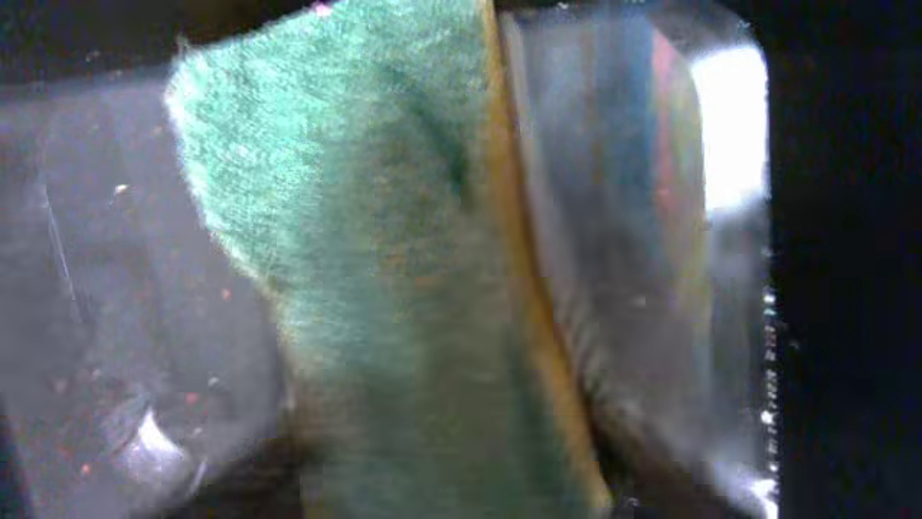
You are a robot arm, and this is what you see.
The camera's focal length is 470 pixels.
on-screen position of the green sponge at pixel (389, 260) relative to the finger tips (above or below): Above
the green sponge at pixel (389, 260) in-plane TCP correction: Left 1.2 cm, up 3.6 cm
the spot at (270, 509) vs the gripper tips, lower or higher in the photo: Lower
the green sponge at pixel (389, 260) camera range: 8.3 cm
